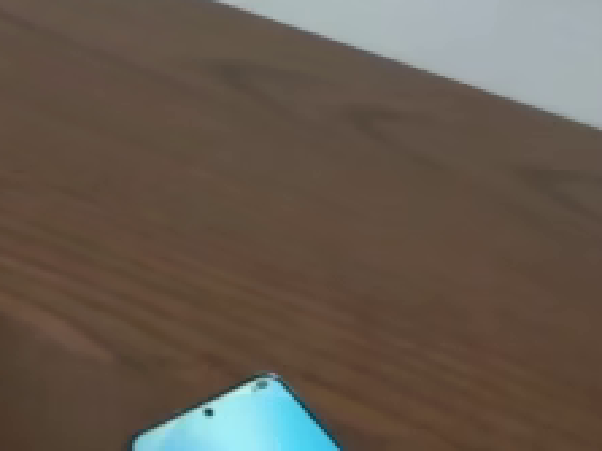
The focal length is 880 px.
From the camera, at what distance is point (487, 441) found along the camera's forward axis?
0.359 meters

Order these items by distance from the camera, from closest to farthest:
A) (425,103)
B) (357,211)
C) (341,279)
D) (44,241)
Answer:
(44,241) < (341,279) < (357,211) < (425,103)

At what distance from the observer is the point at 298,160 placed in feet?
1.556

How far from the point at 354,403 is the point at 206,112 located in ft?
0.654

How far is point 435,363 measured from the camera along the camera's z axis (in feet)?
1.260

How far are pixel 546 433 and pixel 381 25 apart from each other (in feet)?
1.066

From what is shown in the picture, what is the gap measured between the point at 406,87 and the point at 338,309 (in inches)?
9.68

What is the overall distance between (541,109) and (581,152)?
5.2 centimetres

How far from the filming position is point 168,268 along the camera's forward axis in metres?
0.370

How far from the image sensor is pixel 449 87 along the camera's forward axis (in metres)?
0.615

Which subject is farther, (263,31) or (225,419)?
(263,31)

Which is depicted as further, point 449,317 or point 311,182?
point 311,182

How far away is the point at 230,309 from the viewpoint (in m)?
0.365

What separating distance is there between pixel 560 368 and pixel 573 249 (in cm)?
10.5

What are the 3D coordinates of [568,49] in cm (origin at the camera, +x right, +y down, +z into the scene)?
(18.2, -12.1, 61.2)

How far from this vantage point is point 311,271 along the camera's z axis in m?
0.402

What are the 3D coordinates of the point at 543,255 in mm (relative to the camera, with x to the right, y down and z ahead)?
(127, 15, 482)

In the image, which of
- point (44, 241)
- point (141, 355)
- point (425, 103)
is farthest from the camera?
point (425, 103)

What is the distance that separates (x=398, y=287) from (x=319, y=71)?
0.201m

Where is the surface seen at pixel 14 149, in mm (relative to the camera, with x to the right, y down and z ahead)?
(-133, -35, 396)

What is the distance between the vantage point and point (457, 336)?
404mm

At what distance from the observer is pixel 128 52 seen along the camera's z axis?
0.503 m

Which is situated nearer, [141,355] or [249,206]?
[141,355]
